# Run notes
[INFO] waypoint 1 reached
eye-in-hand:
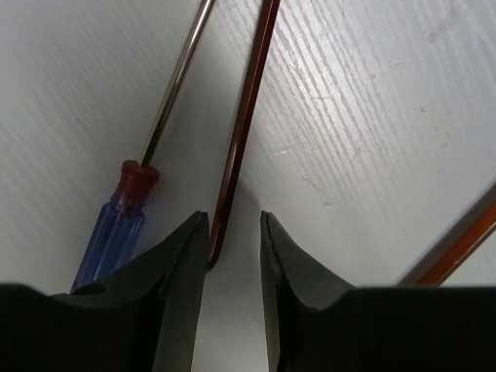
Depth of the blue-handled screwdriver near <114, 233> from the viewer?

about 6.0 in

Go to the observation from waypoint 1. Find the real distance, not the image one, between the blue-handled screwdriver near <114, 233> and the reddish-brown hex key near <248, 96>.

about 3.0 in

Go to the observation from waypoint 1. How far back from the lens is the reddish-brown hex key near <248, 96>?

about 5.8 in

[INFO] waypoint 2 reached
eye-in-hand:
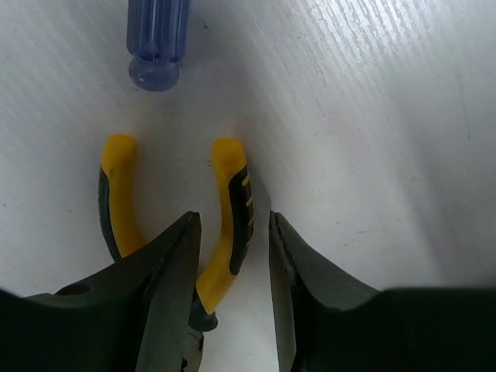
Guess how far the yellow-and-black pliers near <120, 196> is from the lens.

about 5.5 in

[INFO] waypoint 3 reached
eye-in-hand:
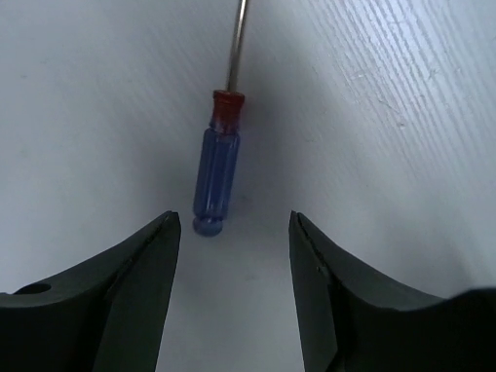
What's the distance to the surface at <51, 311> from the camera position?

about 2.2 in

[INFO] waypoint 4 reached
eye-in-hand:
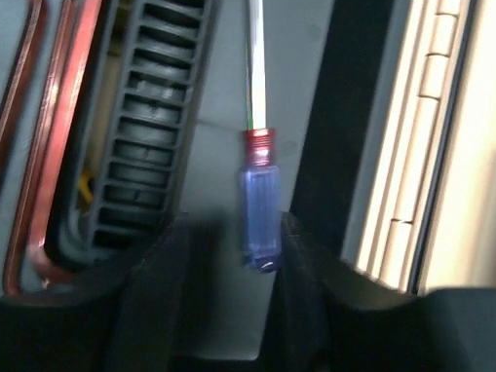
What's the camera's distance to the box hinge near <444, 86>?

about 6.7 in

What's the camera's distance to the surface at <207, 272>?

about 7.8 in

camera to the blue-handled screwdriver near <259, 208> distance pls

about 7.7 in

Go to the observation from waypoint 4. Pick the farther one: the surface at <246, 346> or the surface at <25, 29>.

the surface at <246, 346>

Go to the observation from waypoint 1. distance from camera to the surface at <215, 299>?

about 6.9 in

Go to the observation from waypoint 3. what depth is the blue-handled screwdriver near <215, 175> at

about 7.3 in

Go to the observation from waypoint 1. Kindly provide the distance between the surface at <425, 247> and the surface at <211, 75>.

about 4.8 in

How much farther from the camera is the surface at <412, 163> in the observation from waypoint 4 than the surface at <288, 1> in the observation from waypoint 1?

1.3 in

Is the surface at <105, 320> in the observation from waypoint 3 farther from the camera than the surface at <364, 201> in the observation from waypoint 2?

nope

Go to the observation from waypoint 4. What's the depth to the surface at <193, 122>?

about 7.3 in

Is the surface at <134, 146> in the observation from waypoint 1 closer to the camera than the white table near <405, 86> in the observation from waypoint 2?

nope

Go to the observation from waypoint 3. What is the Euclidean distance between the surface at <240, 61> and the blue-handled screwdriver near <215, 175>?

about 2.1 in

